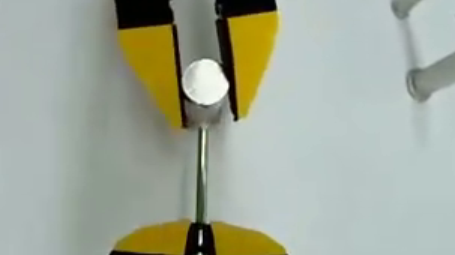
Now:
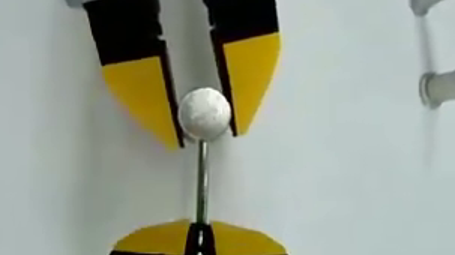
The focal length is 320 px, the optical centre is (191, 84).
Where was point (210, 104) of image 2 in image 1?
[213, 74]
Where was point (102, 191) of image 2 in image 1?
[107, 183]
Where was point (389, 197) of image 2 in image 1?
[387, 186]
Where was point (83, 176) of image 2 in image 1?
[88, 168]
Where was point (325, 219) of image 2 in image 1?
[325, 208]
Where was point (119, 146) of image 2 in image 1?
[124, 138]
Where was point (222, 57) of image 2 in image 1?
[226, 34]
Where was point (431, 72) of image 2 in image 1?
[416, 68]
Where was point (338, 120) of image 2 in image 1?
[331, 112]
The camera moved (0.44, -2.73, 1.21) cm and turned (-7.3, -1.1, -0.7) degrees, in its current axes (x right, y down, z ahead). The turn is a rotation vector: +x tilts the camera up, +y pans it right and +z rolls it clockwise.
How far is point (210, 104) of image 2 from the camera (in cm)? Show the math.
In image 1: (213, 74)
Lens distortion: small
Corrected for the turn = (213, 74) rotated by (7.3, 1.1, 0.7) degrees = (220, 33)
Shift in y = 33 - 104 = -71 px
Pixels from centre = 33 - 84 = -51 px
Depth = (focal length × move down - pixels from centre × move ahead) / shift = (320 × (-2.73) - (-51) × 1.21) / (-71) = (-873.6 - (-61.71)) / (-71) = -811.89 / (-71) = 11.4 cm
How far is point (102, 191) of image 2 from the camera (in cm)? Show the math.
In image 1: (107, 183)
Lens distortion: too large to triangulate
Estimated depth ≈ 17.3 cm
